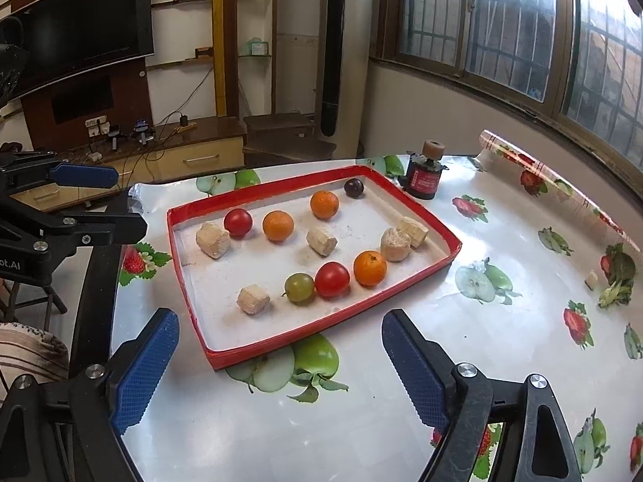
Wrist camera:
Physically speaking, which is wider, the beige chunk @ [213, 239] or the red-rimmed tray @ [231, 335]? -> the red-rimmed tray
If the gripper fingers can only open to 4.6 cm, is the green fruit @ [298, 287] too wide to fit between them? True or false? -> false
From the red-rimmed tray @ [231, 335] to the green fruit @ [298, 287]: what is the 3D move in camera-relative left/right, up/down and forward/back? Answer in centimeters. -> 5.8 cm right / 4.0 cm up / 1.9 cm forward
